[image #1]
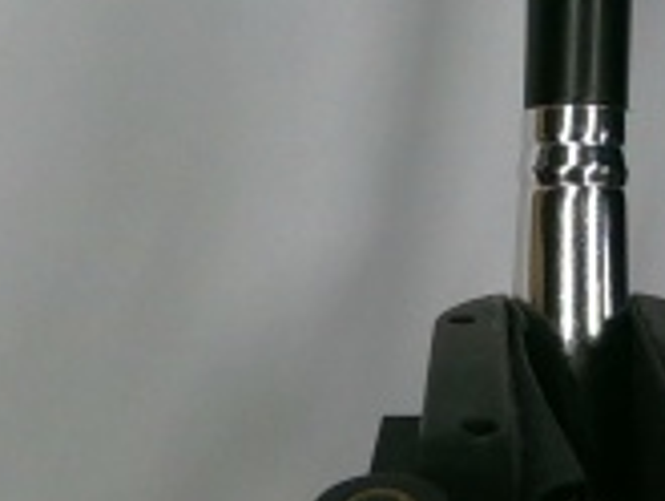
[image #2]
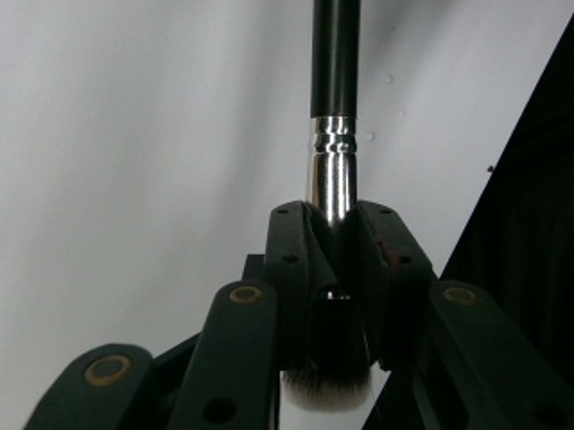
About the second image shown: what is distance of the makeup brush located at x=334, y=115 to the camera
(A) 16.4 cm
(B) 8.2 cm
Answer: B
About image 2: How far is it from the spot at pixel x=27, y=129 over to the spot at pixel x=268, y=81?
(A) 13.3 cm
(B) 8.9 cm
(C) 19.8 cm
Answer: B
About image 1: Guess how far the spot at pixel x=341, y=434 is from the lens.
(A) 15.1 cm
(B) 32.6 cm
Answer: A
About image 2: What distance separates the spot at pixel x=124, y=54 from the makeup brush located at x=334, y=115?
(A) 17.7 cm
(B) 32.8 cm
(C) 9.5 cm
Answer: C
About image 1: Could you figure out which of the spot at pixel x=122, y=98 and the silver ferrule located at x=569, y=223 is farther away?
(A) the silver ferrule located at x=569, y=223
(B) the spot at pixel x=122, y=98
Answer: B
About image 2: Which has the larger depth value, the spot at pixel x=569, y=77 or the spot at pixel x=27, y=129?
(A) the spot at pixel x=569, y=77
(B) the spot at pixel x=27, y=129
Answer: A
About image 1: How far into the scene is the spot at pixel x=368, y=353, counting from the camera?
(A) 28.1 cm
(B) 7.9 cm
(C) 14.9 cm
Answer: C
